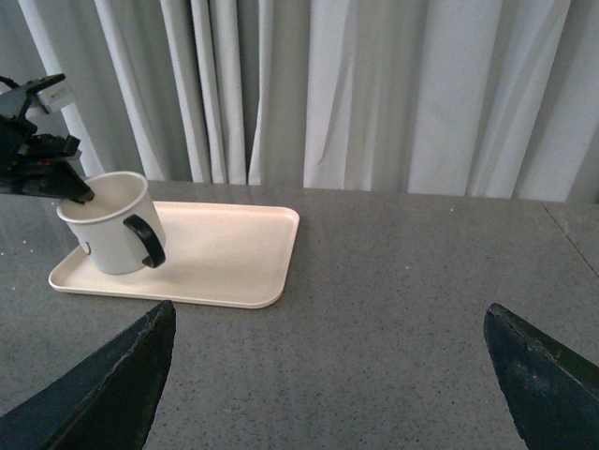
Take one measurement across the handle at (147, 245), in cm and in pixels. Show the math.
True size ≈ 6.4 cm
Edges: (132, 214), (158, 266)
Size in the image = sqrt((158 - 132)^2 + (266 - 214)^2) = 58 px
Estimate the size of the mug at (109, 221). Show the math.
True size ≈ 11.7 cm
Edges: (95, 177), (127, 272)
Size in the image = sqrt((127 - 95)^2 + (272 - 177)^2) = 100 px
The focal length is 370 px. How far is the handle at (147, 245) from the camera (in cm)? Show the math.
Depth = focal length * true size / size in the image = 370 * 6.4 / 58 = 40.8 cm
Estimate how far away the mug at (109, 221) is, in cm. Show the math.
Depth = focal length * true size / size in the image = 370 * 11.7 / 100 = 43.3 cm
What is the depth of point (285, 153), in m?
0.692
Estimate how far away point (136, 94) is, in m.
0.652
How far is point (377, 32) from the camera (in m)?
0.532
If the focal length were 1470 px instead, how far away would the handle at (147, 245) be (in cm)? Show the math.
Depth = focal length * true size / size in the image = 1470 * 6.4 / 58 = 162.2 cm
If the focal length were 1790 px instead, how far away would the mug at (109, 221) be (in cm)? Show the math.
Depth = focal length * true size / size in the image = 1790 * 11.7 / 100 = 209.4 cm
